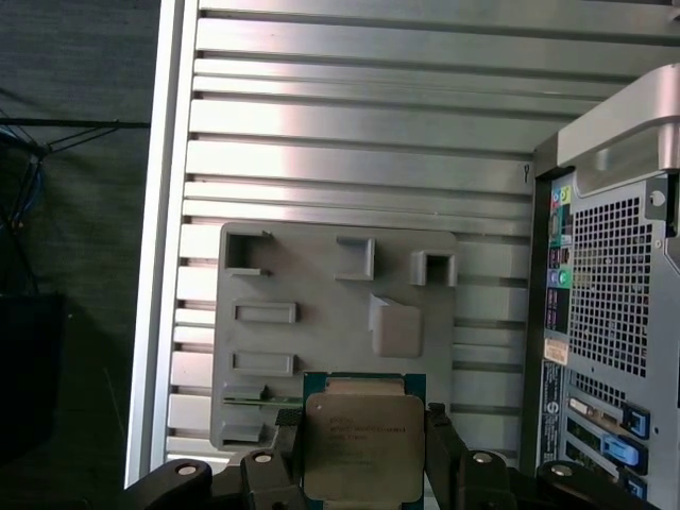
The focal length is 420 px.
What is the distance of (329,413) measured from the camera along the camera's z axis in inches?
5.95

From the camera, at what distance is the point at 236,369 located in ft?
1.23

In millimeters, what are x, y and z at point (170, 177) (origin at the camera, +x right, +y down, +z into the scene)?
(-161, -78, 403)

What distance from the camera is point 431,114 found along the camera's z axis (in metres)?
0.40

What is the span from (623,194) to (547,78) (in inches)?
7.02

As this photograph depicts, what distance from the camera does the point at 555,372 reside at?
37.2 centimetres

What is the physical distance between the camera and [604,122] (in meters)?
0.28

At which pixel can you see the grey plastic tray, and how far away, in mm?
(319, 340), 386 mm

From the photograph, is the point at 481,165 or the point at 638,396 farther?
the point at 481,165

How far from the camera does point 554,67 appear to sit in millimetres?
398

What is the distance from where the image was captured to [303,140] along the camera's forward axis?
1.312 ft

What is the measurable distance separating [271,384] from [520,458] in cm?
23.5

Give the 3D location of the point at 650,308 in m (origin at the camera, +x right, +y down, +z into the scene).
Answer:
(0.184, 0.029, 0.246)

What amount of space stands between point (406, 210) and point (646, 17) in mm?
297

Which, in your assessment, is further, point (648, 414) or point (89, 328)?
point (89, 328)

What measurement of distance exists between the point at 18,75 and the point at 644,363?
1687 millimetres

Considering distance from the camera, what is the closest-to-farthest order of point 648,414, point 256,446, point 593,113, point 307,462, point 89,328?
point 307,462 < point 648,414 < point 593,113 < point 256,446 < point 89,328

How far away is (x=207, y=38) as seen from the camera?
1.326 ft

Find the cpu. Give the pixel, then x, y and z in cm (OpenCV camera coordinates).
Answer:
(360,440), at (0.8, 6.5, 15.0)
